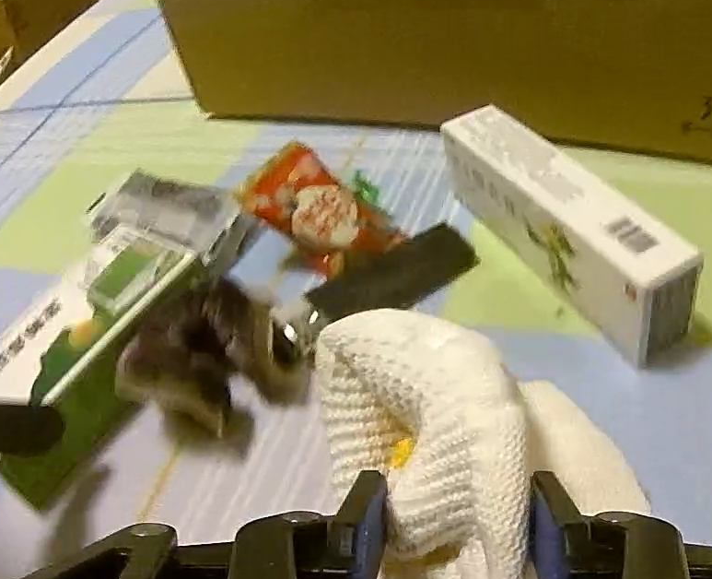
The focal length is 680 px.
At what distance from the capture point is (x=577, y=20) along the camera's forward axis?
0.268 meters

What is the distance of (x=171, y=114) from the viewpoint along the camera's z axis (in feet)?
1.450

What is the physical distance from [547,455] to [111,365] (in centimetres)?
18.0

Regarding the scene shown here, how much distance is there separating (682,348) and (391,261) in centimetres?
11.4

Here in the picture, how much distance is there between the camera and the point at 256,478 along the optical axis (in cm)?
22.3

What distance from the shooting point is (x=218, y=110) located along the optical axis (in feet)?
1.359

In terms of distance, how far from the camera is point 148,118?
44.6 cm

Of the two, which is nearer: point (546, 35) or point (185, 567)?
point (185, 567)

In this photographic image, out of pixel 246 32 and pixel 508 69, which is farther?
pixel 246 32

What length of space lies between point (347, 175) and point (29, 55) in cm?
114.8

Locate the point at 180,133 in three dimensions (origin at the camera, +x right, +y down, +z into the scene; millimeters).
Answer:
(-112, -98, 419)

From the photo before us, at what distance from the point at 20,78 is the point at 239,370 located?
509 millimetres

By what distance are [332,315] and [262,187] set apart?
0.219 ft

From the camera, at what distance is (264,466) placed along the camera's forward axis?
22.6 cm

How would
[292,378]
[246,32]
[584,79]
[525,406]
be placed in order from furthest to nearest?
[246,32] > [584,79] > [292,378] > [525,406]

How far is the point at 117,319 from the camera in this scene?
0.251 m

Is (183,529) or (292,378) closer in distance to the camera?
(183,529)

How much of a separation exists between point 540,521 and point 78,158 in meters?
0.414

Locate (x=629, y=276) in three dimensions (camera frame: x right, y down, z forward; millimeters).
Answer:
(83, -5, 199)

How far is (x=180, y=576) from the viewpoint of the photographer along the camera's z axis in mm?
88

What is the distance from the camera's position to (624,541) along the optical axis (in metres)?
0.085

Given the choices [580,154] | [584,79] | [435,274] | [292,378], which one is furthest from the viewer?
[580,154]

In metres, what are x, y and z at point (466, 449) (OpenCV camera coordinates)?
(0.019, 0.027, 0.115)
